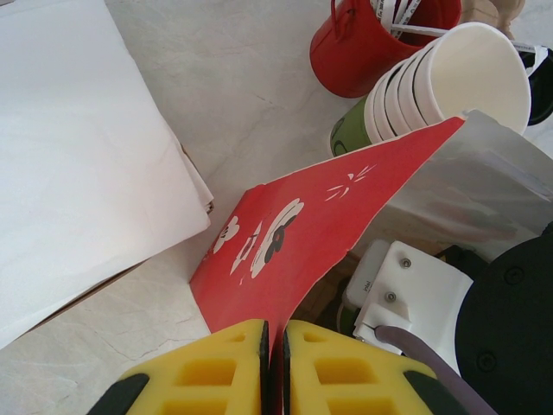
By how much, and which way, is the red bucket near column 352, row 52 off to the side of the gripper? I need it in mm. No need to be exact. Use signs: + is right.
75
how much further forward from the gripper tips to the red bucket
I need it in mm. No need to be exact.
278
